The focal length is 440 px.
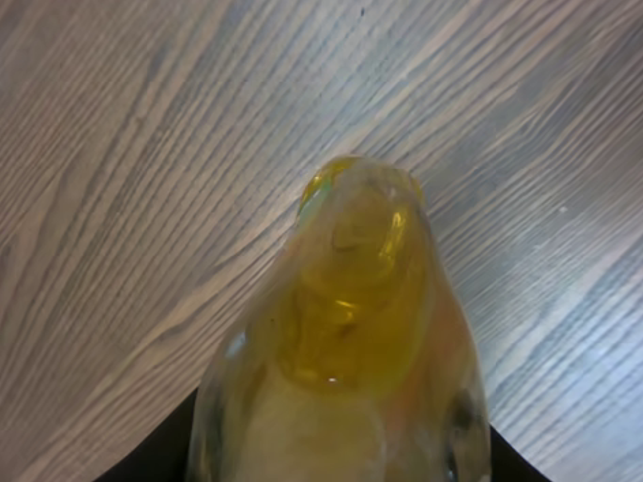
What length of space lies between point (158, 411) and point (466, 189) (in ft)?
0.87

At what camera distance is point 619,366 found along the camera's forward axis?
270 millimetres

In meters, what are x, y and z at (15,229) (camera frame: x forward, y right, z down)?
(0.314, -0.218, -0.008)

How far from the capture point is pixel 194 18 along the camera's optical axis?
0.879ft

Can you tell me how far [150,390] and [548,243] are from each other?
0.29 metres

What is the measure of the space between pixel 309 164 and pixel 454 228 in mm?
97

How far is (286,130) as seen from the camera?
273 mm

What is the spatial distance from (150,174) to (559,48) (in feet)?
0.84

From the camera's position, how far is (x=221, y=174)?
284mm

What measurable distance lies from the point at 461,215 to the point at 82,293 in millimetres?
265

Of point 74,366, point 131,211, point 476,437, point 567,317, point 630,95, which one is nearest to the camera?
point 476,437

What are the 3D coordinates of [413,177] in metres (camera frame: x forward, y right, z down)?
(0.266, 0.055, -0.038)

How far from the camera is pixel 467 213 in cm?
26.6

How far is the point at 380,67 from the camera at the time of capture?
258 mm

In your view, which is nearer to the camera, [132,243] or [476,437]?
[476,437]

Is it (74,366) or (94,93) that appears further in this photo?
(74,366)

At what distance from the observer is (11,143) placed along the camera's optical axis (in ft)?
0.99

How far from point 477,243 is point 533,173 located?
51mm

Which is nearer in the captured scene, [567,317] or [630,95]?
[630,95]

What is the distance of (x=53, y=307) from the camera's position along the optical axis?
12.64 inches

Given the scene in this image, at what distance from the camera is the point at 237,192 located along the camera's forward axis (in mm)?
284

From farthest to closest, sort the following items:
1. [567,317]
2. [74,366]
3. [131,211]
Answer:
1. [74,366]
2. [131,211]
3. [567,317]

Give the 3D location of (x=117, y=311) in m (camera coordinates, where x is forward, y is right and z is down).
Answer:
(0.314, -0.145, 0.050)
